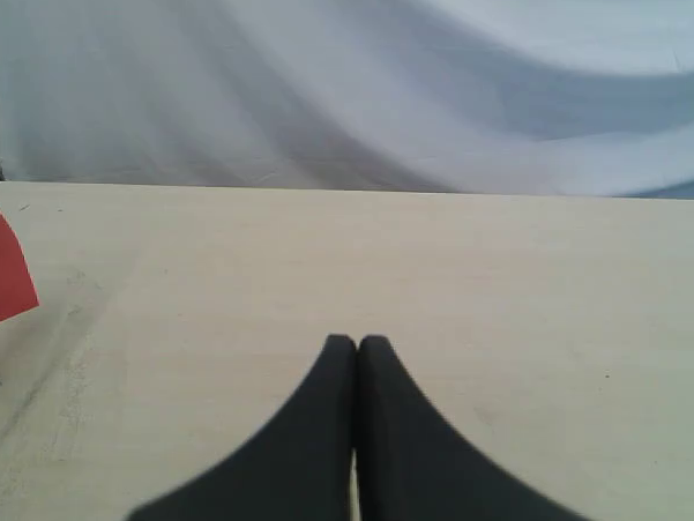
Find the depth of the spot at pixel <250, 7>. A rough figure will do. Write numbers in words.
one thousand eleven millimetres
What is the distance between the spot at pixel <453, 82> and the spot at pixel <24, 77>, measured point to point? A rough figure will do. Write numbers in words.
eight hundred fifteen millimetres
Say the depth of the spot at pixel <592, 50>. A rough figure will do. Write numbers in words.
one thousand one hundred fourteen millimetres
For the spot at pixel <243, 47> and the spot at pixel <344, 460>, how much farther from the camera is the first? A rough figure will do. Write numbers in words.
nine hundred seventy-seven millimetres
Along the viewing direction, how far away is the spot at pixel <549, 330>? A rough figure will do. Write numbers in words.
four hundred seventy-six millimetres
